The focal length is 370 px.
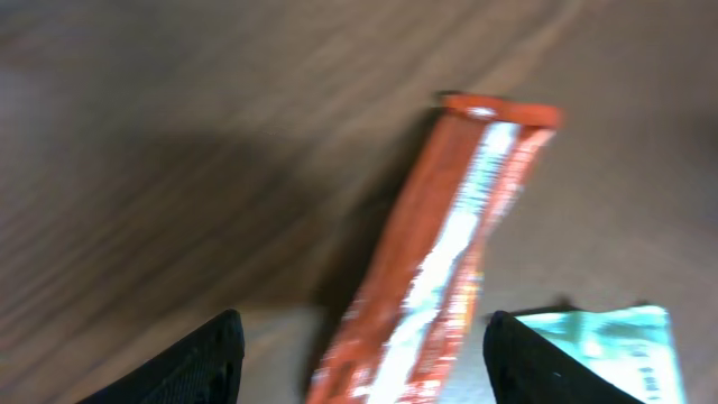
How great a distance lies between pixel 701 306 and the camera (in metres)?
0.187

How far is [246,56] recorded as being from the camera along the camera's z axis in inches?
7.14

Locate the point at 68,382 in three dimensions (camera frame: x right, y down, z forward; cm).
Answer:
(-12.3, 7.6, 15.1)

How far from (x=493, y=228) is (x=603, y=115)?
92mm

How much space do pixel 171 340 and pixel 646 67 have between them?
288 mm

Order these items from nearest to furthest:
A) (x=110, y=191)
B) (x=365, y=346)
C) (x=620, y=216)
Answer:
(x=365, y=346) < (x=110, y=191) < (x=620, y=216)

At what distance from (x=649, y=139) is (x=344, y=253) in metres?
0.180

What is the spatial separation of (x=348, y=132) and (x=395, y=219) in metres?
0.053

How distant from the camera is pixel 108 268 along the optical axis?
16.0 cm

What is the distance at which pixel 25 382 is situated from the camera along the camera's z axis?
5.89 inches

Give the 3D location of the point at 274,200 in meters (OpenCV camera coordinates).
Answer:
(-0.041, -0.001, 0.173)

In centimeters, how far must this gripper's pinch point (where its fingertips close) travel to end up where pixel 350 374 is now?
5.8

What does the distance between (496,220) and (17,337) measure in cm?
22.0

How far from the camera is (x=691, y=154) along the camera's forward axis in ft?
0.662

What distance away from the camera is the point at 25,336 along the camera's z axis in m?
0.152

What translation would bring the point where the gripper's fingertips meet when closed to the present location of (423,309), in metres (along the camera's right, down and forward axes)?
(0.026, 0.009, 0.051)

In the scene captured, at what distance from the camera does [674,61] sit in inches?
8.29

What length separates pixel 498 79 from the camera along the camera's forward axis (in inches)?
7.68

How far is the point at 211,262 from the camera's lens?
165 mm

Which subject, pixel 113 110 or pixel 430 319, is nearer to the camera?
pixel 430 319

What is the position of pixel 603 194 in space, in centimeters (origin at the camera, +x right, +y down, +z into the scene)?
(12.8, -0.4, 19.2)

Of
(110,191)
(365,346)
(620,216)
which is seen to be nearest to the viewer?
(365,346)

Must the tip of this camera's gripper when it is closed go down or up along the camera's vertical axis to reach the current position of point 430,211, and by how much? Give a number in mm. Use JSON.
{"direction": "up", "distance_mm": 30}

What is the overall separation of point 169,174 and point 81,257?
0.052 metres

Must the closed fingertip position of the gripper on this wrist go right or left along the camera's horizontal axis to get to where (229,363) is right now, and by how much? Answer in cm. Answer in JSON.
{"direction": "left", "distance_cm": 3.1}

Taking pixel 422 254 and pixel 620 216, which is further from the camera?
pixel 620 216
